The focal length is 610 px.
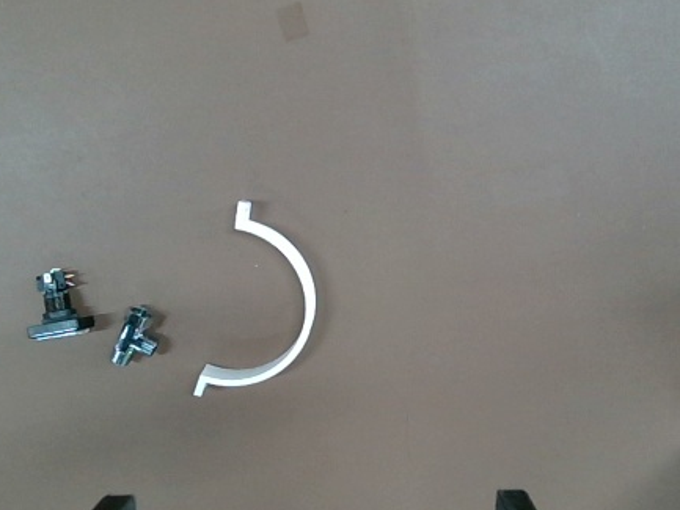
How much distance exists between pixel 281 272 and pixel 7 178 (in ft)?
0.908

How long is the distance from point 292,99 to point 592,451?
1.493ft

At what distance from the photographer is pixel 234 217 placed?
58.3cm

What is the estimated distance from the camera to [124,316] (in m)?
0.605

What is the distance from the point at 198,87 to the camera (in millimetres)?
567

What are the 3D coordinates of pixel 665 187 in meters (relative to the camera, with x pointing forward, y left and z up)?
(0.557, -0.303, 0.063)

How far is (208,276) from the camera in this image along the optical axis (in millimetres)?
594

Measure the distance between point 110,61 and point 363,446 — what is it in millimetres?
441

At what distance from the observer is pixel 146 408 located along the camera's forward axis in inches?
24.35

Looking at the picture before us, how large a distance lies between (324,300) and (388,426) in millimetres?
145

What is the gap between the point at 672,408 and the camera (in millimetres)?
588

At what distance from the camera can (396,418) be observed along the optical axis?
606 mm

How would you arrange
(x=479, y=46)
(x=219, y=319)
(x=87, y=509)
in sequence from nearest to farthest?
(x=479, y=46) < (x=219, y=319) < (x=87, y=509)

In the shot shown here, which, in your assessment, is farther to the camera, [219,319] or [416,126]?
[219,319]

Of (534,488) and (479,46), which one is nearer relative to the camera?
(479,46)

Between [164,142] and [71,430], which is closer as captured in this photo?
[164,142]

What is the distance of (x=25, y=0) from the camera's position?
0.563m

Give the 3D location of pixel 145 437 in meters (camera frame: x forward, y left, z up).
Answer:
(0.623, 0.200, -0.187)

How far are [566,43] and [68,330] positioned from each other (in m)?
0.535

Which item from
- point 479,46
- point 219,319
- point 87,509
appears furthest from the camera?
point 87,509

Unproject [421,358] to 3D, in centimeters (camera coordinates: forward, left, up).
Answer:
(59.5, -8.1, -10.2)

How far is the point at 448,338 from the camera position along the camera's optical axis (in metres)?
0.590
